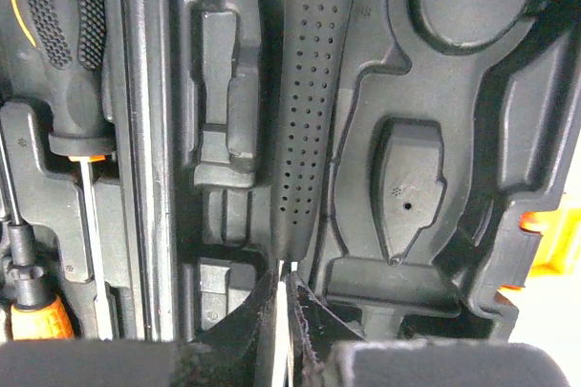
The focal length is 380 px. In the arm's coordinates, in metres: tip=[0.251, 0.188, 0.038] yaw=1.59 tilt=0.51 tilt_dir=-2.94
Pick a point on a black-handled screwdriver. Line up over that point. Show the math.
Black-handled screwdriver: pixel (64, 27)
Spot straight below the gripper: (285, 261)
Offset right in the image: about -0.072 m
Offset up in the image: about 0.090 m
Image right, in the arm's axes = (cos(yaw), sin(yaw)) = (cos(1.59), sin(1.59)) = (-0.019, 1.000)
Image up, in the arm's axes = (-sin(yaw), cos(yaw)) = (-1.000, -0.019)
Move = offset right * image right + offset up * image up = -0.072 * (-0.019, 1.000) + 0.090 * (-1.000, -0.019) = (-0.089, -0.074) m
New position = tip + move = (0.251, 0.188) + (-0.089, -0.074) = (0.162, 0.114) m
Length of the move = sqrt((-0.089)^2 + (-0.074)^2) = 0.116 m
Lined up before moving (within 0.02 m)? 0.116 >= 0.02, so no
